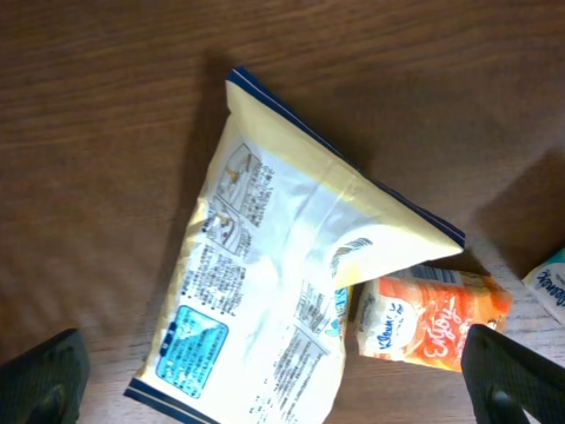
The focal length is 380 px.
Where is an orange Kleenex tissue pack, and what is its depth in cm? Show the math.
Pixel: (424, 304)
Edge pixels: (361, 305), (502, 328)
Span in pixels = sqrt((502 - 361)^2 + (328 - 305)^2) = 143 px
Physical span ≈ 7.7 cm
Depth = focal length * physical span / span in pixels = 380 * 7.7 / 143 = 20.5 cm
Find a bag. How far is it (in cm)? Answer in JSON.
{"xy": [301, 229], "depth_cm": 16.8}
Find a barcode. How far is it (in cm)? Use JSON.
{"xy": [439, 276], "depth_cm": 21.2}
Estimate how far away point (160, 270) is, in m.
0.248
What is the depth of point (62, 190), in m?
0.237
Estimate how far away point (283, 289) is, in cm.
20.3
